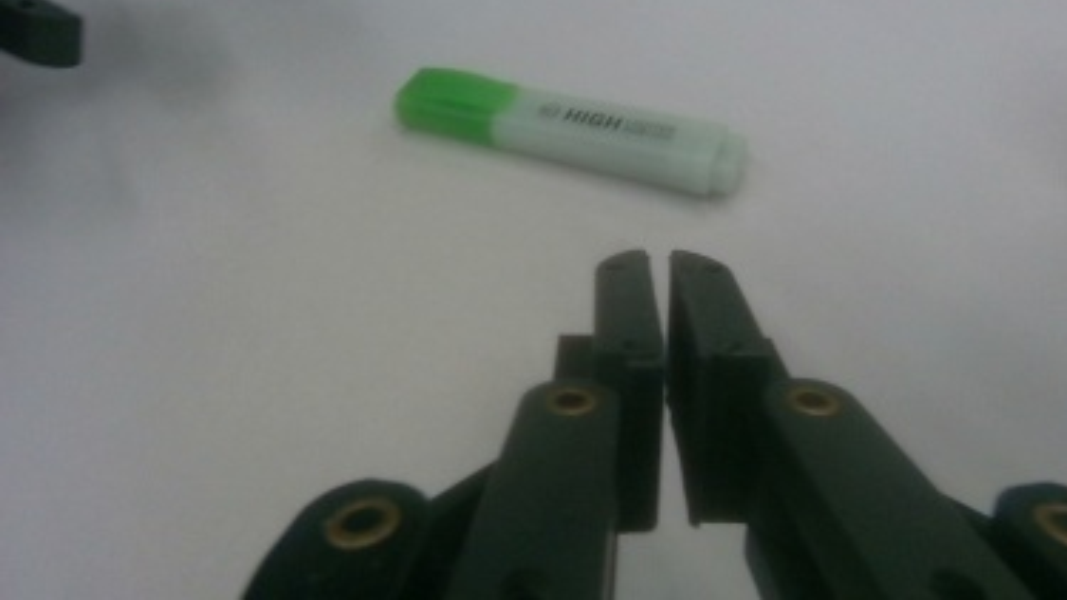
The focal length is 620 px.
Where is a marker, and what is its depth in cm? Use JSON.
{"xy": [675, 152], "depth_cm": 19.7}
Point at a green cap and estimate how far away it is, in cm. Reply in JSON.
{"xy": [450, 100], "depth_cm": 21.6}
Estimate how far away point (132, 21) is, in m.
0.280
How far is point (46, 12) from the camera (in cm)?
17.9
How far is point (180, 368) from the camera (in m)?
0.171
